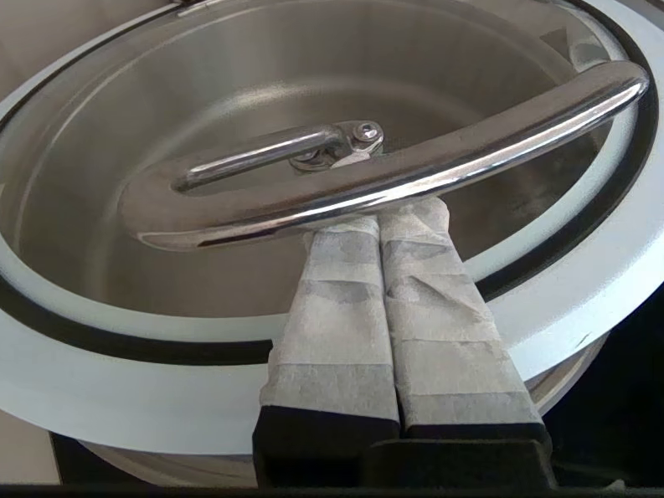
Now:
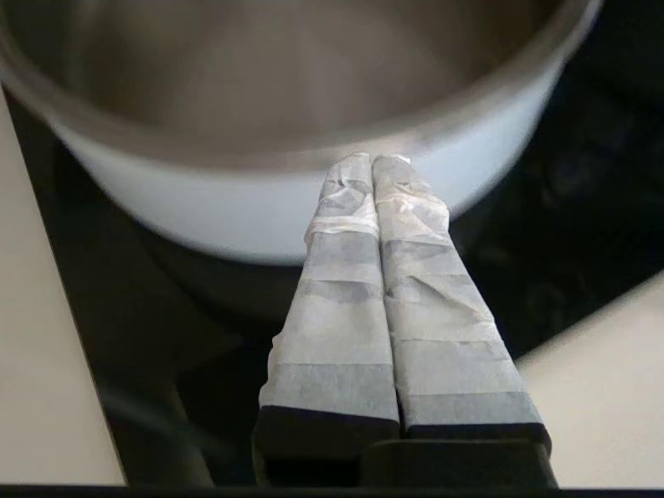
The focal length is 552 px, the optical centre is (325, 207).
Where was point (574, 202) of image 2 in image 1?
[625, 439]
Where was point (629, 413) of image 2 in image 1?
out of view
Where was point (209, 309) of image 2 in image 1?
out of view
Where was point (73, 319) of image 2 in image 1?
out of view
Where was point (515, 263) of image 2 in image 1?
out of view
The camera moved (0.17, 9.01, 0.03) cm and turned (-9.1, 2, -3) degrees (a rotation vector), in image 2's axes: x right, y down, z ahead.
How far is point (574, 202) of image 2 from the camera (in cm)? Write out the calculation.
In image 1: (625, 439)
Lens distortion: small
Corrected for the turn = (625, 439) rotated by (9.1, -2, 3) degrees = (576, 352)
Parallax in y = 352 - 202 = 150 px
Pixels from centre = 352 - 207 = 145 px
Depth = (focal length · move down - pixels from centre · move ahead) / parallax = (552 · 9.01 - 145 · 0.03) / 150 = (4973.52 - 4.35) / 150 = 4969.17 / 150 = 33.1 cm
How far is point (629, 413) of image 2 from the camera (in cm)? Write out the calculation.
In image 1: out of view, so can't triangulate
Estimated depth ≈ 26.7 cm
